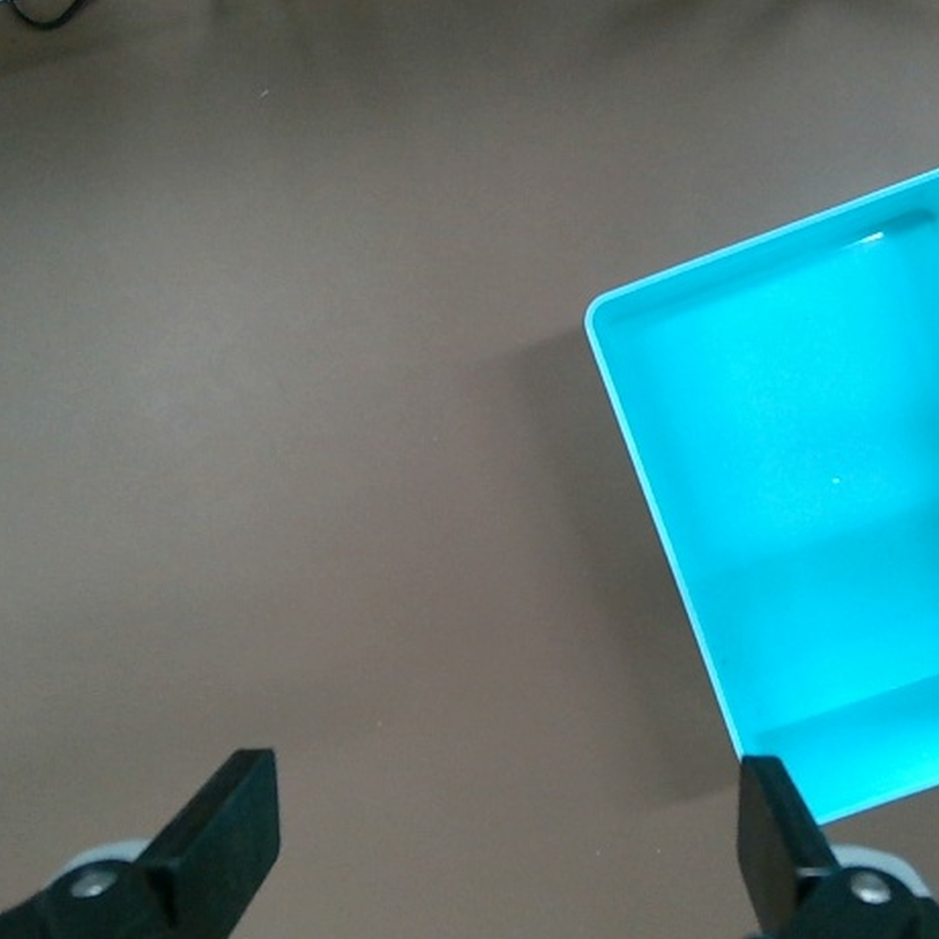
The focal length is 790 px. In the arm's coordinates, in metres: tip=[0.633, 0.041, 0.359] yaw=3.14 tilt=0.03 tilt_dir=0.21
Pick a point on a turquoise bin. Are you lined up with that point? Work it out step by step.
Turquoise bin: pixel (858, 406)
Where the gripper would land: (563, 508)
Gap right in the image ≈ 0.191 m
Gap up in the image ≈ 0.066 m
Image right, in the arm's axes = (cos(yaw), sin(yaw)) = (cos(3.14), sin(3.14)) = (-1.000, 0.002)
Image up, in the arm's axes = (-sin(yaw), cos(yaw)) = (-0.002, -1.000)
Move = gap right × image right + gap up × image up = 0.191 × (-1.000, 0.002) + 0.066 × (-0.002, -1.000) = (-0.191, -0.066) m
Goal = tip + move = (0.633, 0.041) + (-0.191, -0.066) = (0.442, -0.025) m
Length of the move = √((-0.191)² + (-0.066)²) = 0.202 m
Lined up (within 0.02 m)? 0.202 ≥ 0.02, so no
